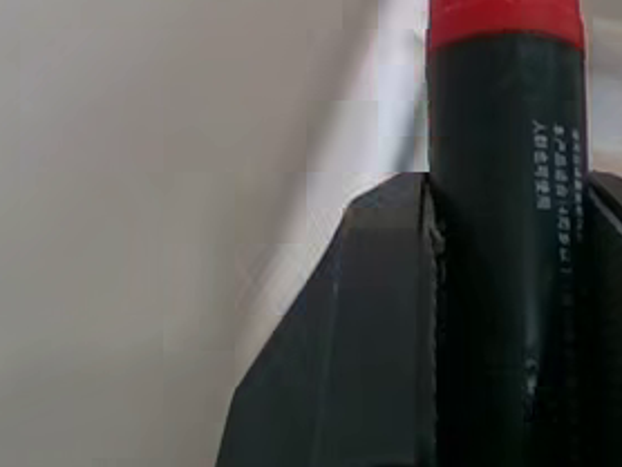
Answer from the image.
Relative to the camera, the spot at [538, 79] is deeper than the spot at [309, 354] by 2.1 cm.
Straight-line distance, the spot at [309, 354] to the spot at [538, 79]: 4.0 cm.
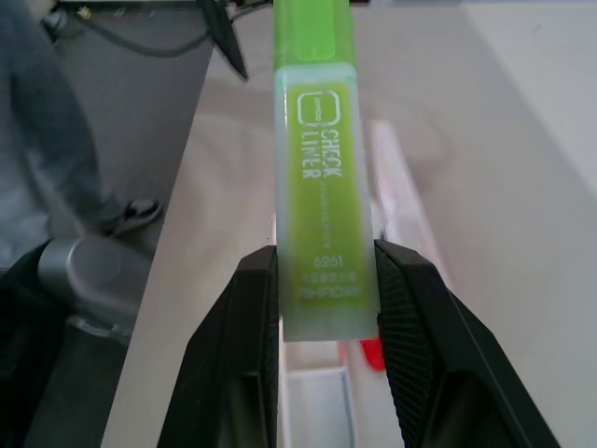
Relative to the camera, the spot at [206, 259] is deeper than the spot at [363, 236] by 19.3 cm.
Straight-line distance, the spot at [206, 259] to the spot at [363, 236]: 21.2 cm.
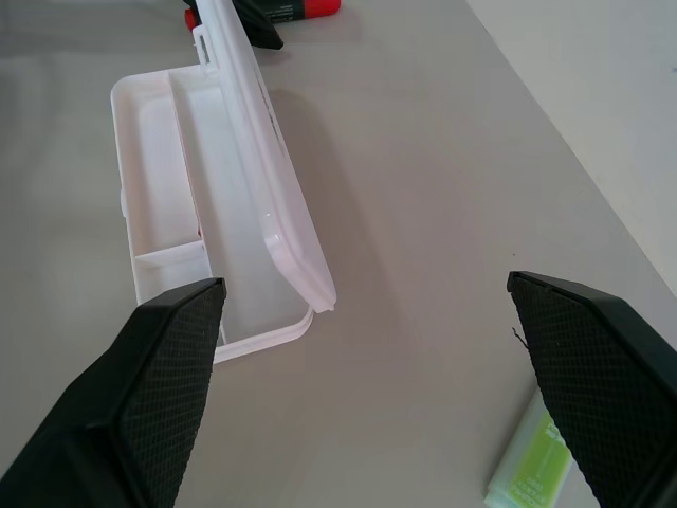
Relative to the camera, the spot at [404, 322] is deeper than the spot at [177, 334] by 14.1 cm.
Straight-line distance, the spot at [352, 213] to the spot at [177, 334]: 18.2 cm.
